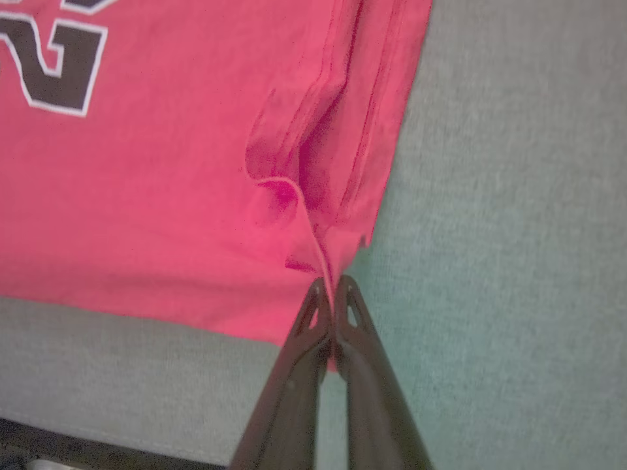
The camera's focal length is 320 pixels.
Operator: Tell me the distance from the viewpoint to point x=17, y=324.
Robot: 0.172 m
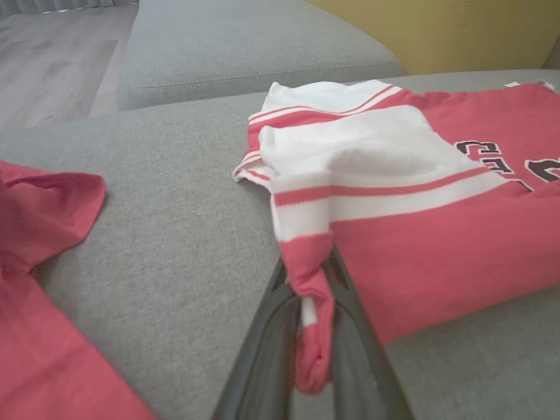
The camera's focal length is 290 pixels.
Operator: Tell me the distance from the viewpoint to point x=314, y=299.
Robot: 0.077 m
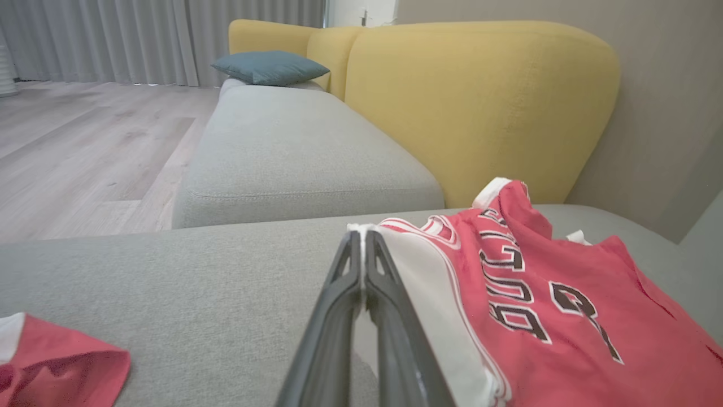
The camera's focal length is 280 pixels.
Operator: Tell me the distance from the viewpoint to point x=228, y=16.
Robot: 2.782 m
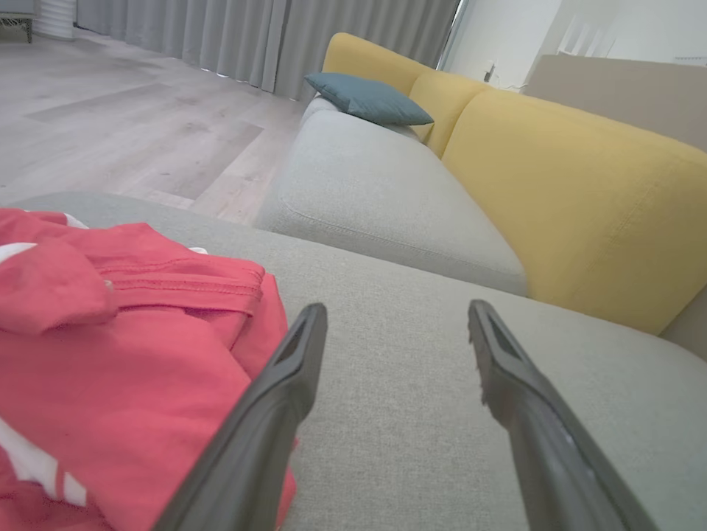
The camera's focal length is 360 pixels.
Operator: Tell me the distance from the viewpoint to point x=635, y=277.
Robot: 0.636 m
